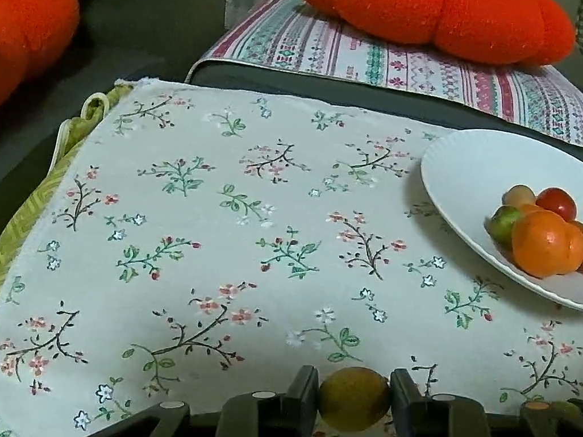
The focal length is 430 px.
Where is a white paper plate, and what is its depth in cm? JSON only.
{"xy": [471, 167], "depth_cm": 33.2}
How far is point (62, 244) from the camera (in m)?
0.222
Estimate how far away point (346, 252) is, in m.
0.269
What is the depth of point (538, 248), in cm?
23.6
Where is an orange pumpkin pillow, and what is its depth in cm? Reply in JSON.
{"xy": [480, 15], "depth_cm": 36.4}
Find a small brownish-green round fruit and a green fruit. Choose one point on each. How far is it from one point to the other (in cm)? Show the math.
Small brownish-green round fruit: at (354, 398), depth ≈ 13.4 cm
Green fruit: at (499, 226), depth ≈ 27.6 cm
Offset across the image ≈ 12.4 cm
Depth offset = 27.6 - 13.4 = 14.2 cm
Straight-line distance = sqrt(offset across the image^2 + depth offset^2) = sqrt(12.4^2 + 14.2^2) = 18.9 cm
